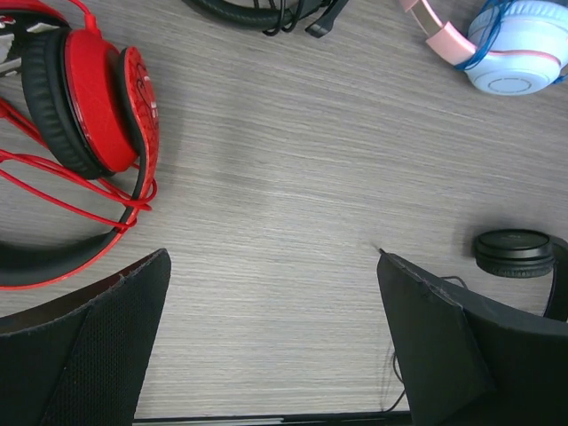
What's the along-axis gap between the gripper tips and the black headset near x=509, y=253? Round it. -> 11 centimeters ahead.
Would the headphones near x=90, y=97 remain out ahead of the end effector after it moves 20 centimeters forward? Yes or no? -> No.
Side offset from my fingertips to the headphones near x=90, y=97? Round it. -> 10 centimeters to the left or so.
Is the black headset near x=509, y=253 on the gripper's right or left side? -> That's right.
